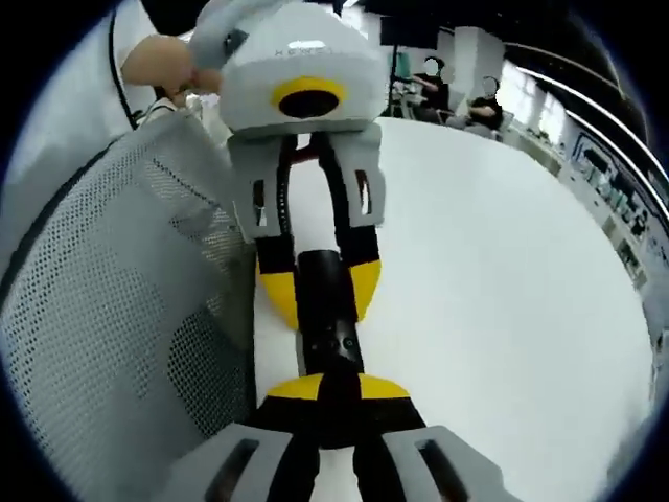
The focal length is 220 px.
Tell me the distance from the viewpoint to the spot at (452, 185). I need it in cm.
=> Roughly 32.3 centimetres.
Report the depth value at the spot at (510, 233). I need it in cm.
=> Roughly 25.3 centimetres.
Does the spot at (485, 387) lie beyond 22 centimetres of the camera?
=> No.
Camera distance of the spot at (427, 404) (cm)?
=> Roughly 13.0 centimetres.
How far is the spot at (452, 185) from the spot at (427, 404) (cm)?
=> Roughly 33.5 centimetres.
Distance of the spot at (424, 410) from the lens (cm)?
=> Roughly 12.7 centimetres.
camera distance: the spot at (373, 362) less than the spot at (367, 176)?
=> No.
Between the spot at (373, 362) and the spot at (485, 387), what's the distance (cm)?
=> Roughly 10.3 centimetres.
